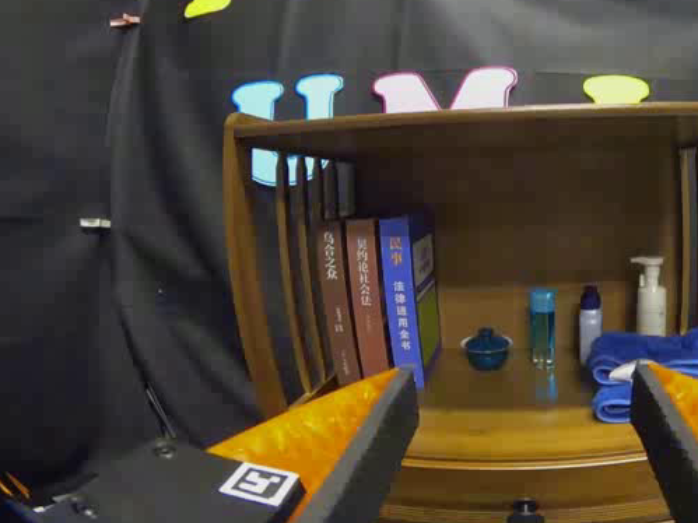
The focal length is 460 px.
[request] Range to the pump bottle at 649,297? Roughly is fine.
[reply] 530 millimetres
[request] For this image, determine the depth of the drawer at 508,491. Roughly is fine.
[reply] 415 millimetres
[request] In three-dimensional space, how far apart are the drawer at 508,491 and the small blue bowl at 487,347? Roughly is fine.
[reply] 263 millimetres
[request] Ranking the small blue bowl at 487,347 and point 550,436 by distance from the camera, which comes out farther?
[reply] the small blue bowl at 487,347
[request] Between the pump bottle at 649,297 and the small white bottle at 589,323, what's the distance? Roughly is fine.
[reply] 96 millimetres
[request] Answer this for the image: the small white bottle at 589,323 closer to the camera than the folded blue towel at 686,351?
[reply] no
[request] depth from camera for point 430,224
Roughly is fine.
[reply] 681 millimetres
[request] what is distance of point 688,28 to the camera
Roughly is fine.
[reply] 761 millimetres
